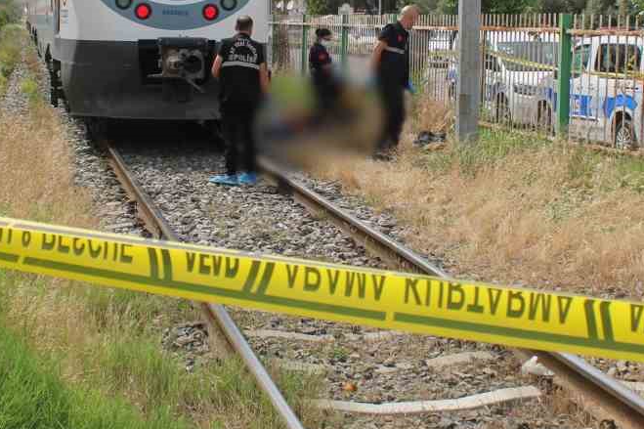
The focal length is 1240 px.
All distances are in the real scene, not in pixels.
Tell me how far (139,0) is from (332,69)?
409 cm

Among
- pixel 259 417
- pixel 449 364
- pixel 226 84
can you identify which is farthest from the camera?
pixel 226 84

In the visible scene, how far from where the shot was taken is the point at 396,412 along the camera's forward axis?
561 centimetres

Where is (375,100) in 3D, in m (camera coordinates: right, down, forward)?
(0.65, -1.38, 14.84)

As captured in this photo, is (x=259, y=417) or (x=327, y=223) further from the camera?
(x=327, y=223)

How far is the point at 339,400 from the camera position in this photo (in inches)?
227

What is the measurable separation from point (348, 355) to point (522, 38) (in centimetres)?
975

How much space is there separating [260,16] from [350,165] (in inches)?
90.0

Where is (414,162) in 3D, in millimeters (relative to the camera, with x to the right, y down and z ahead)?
(998, -564, 13328)

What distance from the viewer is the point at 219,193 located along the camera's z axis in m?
11.8

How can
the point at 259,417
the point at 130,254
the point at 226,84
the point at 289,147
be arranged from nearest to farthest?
the point at 130,254, the point at 259,417, the point at 226,84, the point at 289,147

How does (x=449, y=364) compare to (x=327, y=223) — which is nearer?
(x=449, y=364)

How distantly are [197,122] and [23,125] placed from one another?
3.60 metres

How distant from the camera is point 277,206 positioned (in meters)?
11.1

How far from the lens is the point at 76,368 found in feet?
18.0

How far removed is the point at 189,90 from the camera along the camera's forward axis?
14016 mm

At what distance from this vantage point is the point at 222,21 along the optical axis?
548 inches

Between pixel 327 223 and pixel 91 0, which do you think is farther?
pixel 91 0

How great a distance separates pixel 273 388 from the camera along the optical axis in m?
5.40

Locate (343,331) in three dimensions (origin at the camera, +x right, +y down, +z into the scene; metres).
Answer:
(0.12, 0.66, 7.07)

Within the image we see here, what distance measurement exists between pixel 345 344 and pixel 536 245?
2.37m

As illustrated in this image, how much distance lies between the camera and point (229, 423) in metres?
5.18

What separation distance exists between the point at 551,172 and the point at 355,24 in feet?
31.2
